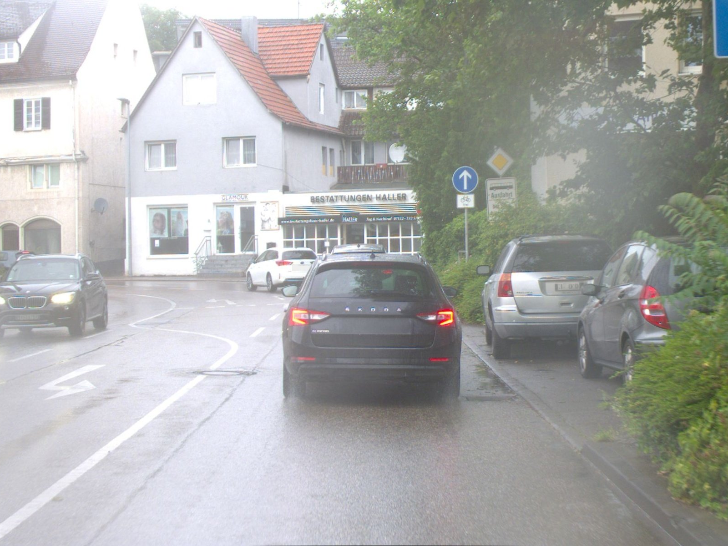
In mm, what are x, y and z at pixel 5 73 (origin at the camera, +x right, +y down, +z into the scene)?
(-16999, -9389, 74027)

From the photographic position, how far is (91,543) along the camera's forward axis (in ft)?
26.3

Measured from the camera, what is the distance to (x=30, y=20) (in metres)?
76.0

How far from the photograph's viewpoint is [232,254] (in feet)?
228

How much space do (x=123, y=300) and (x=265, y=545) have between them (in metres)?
24.6

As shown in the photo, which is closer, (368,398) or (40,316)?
(368,398)

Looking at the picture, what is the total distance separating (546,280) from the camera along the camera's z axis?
2070cm

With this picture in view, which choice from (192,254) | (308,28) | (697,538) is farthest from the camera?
(308,28)

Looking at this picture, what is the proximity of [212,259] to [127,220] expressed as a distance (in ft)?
25.3

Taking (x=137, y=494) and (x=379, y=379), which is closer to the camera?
(x=137, y=494)

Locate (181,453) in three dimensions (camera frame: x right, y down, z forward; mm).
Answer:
(-1341, 1316, 11451)

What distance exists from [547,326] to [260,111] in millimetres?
49885

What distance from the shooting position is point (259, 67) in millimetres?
70321

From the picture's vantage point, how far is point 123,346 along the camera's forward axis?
24.6 m

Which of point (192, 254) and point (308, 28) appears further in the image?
point (308, 28)

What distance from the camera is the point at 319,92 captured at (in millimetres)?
73372

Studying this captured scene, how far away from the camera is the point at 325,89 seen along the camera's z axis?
73819 mm

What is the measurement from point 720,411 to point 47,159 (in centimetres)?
6704

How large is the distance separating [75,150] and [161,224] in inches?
222

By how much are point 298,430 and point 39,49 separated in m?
64.6

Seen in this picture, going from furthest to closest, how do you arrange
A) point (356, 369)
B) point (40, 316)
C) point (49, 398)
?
1. point (40, 316)
2. point (49, 398)
3. point (356, 369)

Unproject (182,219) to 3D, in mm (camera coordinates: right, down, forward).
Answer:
(-8280, -2401, 71138)

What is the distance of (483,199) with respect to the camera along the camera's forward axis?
35184 millimetres
